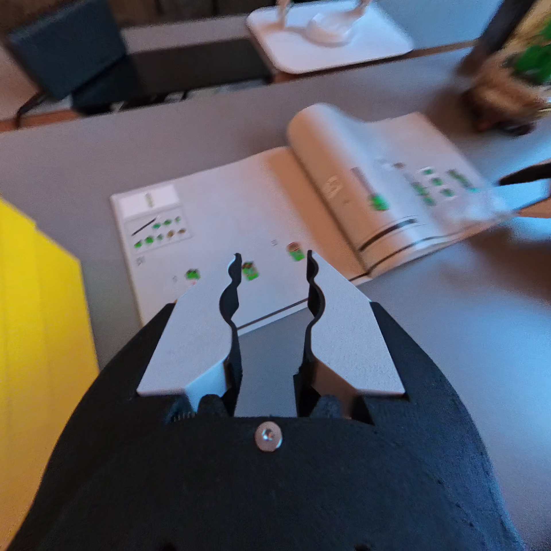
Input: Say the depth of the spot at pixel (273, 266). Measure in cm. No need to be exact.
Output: 21
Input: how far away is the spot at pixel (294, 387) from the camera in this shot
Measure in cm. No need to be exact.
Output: 18
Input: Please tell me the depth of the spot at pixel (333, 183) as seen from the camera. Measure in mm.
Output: 223
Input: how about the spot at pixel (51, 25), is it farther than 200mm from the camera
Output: yes
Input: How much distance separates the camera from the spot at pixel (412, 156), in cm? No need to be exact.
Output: 27
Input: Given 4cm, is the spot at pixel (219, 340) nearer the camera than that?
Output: no
